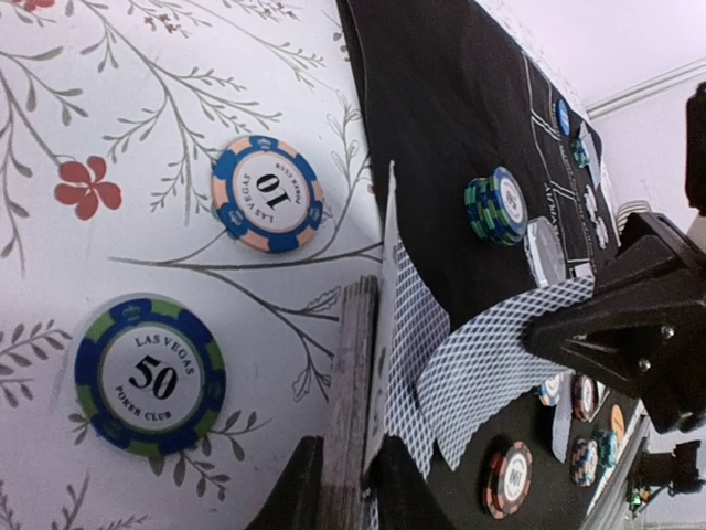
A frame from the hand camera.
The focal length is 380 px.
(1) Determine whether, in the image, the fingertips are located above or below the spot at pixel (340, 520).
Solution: Above
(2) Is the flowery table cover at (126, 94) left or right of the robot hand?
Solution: Left
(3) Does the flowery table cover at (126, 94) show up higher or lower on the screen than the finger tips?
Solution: Higher
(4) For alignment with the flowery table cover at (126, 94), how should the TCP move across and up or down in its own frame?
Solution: Left by 7 cm, then up by 9 cm
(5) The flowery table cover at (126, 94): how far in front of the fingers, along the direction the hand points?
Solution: 4 cm
